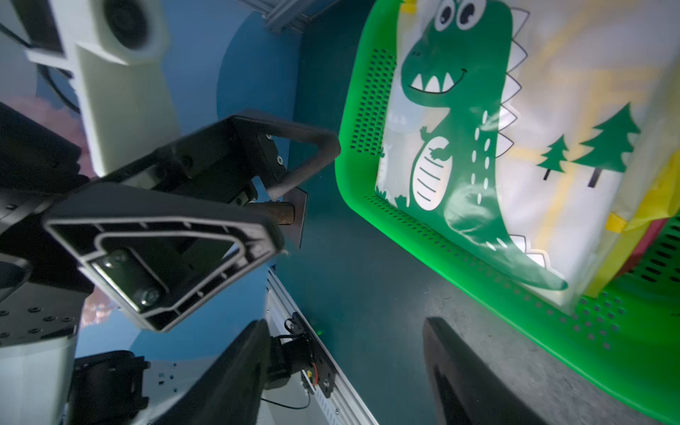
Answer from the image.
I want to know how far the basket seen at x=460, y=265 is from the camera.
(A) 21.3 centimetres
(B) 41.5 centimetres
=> (A)
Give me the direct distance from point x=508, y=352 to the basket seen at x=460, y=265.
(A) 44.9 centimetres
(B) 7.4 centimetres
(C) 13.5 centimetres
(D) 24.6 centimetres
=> (C)
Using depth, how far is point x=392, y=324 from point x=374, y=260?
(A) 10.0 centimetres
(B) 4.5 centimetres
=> (A)
